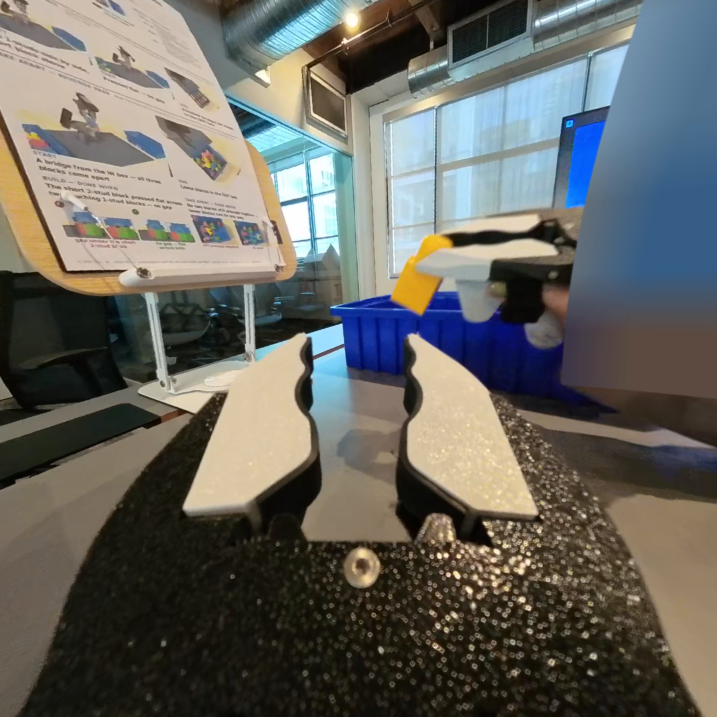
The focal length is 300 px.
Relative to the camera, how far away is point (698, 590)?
147 mm

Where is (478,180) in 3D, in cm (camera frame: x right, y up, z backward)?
(149.6, 220.5, -373.6)

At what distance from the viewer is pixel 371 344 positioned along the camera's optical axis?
467 millimetres

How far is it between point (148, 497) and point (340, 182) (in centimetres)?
489.2

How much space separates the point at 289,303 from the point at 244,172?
3.692m

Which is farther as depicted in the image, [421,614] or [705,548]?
[705,548]

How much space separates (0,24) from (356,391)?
49.9cm

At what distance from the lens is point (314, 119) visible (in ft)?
11.182

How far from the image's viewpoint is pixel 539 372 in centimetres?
35.6

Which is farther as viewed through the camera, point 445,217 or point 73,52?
point 445,217

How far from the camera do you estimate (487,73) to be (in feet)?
10.933

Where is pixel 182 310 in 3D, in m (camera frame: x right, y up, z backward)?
(-1.799, 0.489, -3.068)

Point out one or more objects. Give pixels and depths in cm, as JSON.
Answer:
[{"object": "grey table", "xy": [357, 465], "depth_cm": 25.4}, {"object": "white stand", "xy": [203, 275], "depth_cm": 37.7}, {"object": "blue bin", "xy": [388, 334], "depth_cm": 44.3}]

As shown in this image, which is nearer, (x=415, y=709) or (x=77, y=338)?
(x=415, y=709)

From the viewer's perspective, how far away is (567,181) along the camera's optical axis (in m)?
2.232

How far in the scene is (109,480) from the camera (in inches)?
9.89

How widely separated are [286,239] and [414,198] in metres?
4.294

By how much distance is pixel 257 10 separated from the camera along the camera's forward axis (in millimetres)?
2267
